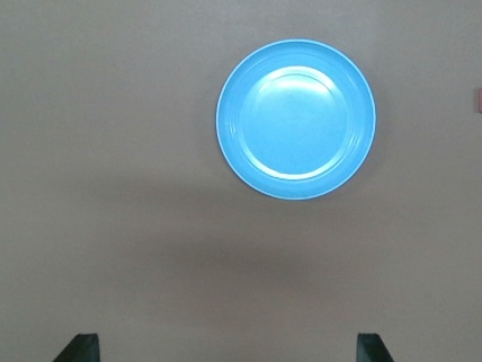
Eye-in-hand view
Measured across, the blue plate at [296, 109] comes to 20 cm.
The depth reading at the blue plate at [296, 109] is 55 cm.
